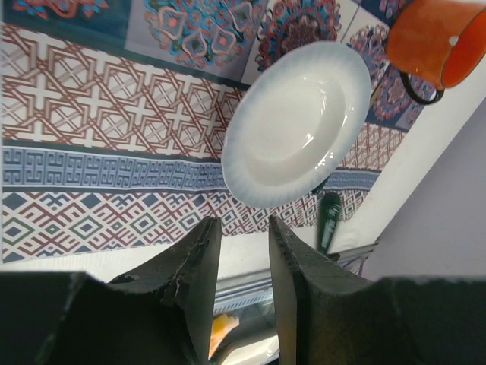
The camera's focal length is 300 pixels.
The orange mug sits 332 mm from the gripper's fingertips.
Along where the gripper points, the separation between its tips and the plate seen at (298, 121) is 218 mm.
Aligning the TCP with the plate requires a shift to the right.
